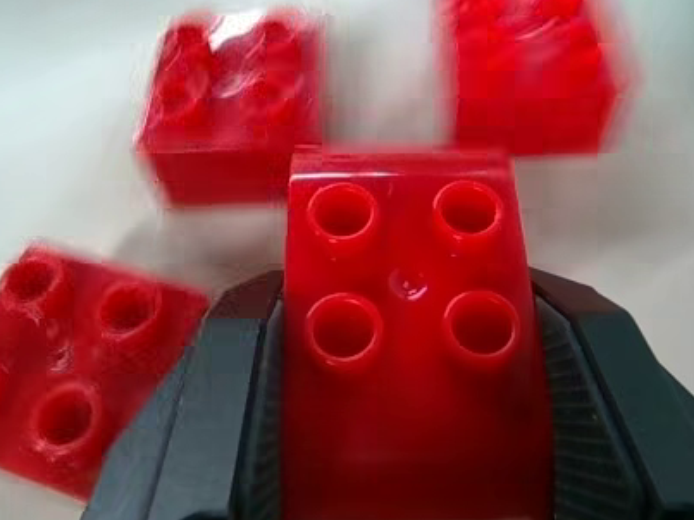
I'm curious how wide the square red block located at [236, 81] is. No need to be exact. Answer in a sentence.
The width of the square red block located at [236, 81] is 33 millimeters.

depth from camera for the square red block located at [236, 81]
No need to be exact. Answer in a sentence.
Seen from the camera, the square red block located at [236, 81] lies at a depth of 134 millimeters.

